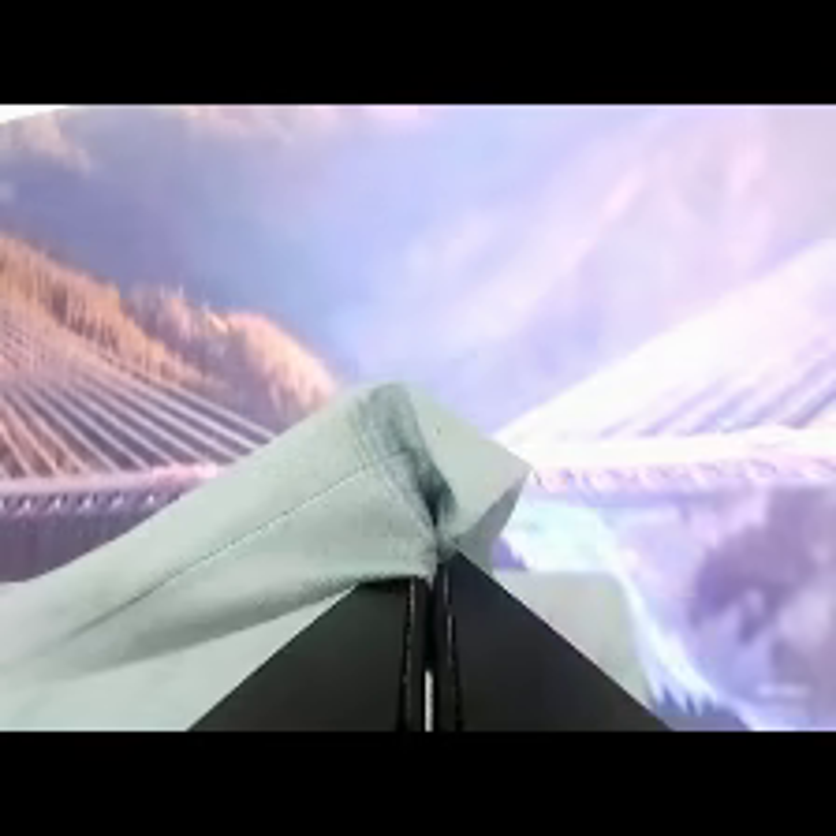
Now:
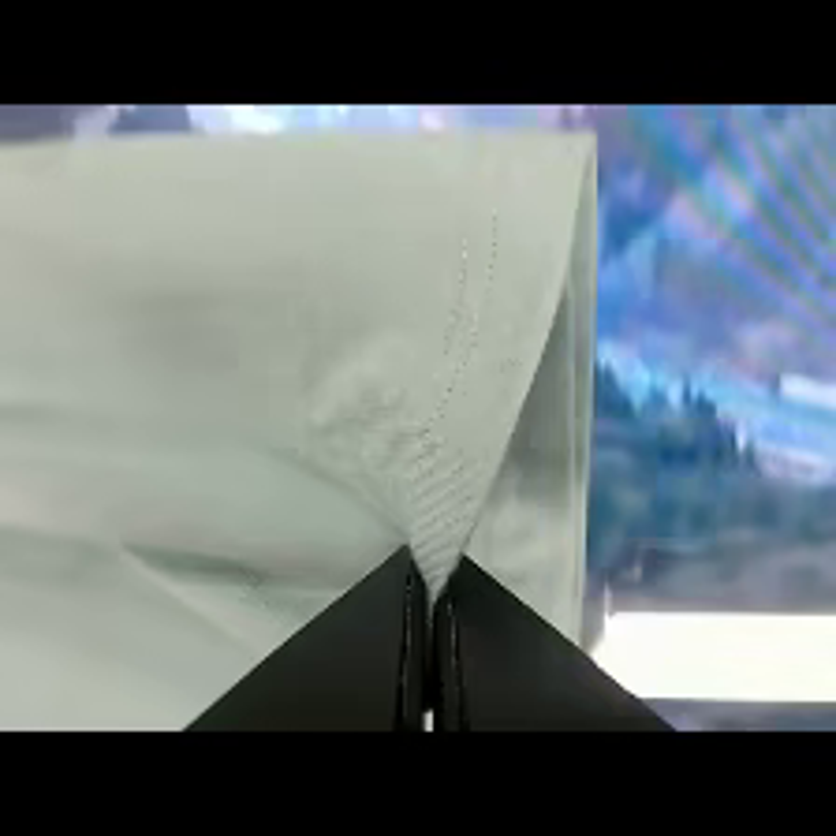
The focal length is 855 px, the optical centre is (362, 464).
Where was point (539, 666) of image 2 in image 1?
on the gripper
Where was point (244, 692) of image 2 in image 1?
on the gripper
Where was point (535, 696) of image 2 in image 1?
on the gripper
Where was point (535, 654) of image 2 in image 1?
on the gripper
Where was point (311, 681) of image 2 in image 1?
on the gripper
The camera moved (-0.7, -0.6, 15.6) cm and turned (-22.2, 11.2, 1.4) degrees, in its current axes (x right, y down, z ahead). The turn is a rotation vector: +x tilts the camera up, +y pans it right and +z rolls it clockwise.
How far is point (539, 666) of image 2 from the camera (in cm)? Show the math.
Same point in image 1: it moves with the camera, so can't triangulate
Depth ≈ 11.9 cm
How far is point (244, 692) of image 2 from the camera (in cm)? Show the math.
Same point in image 1: it moves with the camera, so can't triangulate
Depth ≈ 11.2 cm
